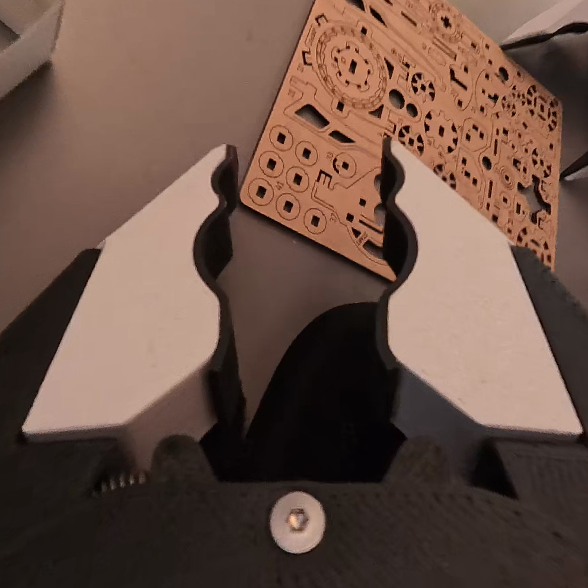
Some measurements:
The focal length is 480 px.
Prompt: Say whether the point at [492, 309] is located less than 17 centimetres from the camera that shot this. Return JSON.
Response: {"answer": true}

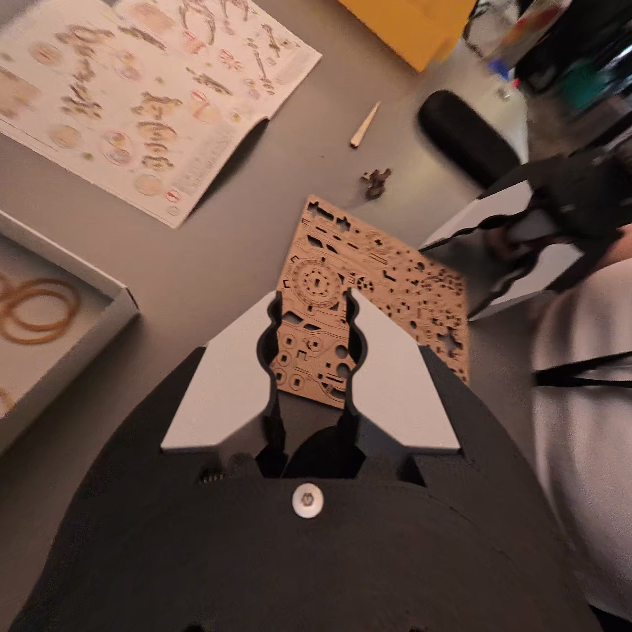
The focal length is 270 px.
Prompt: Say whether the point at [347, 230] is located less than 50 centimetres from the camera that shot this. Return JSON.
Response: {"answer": true}

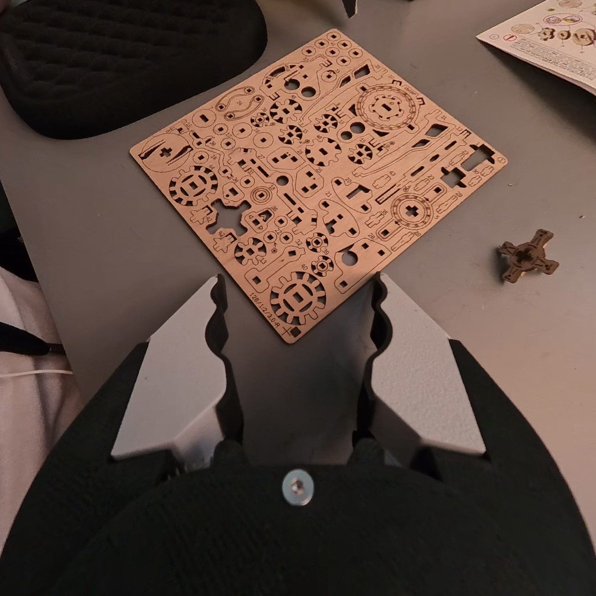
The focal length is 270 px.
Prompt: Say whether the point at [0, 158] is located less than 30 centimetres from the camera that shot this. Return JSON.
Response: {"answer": true}

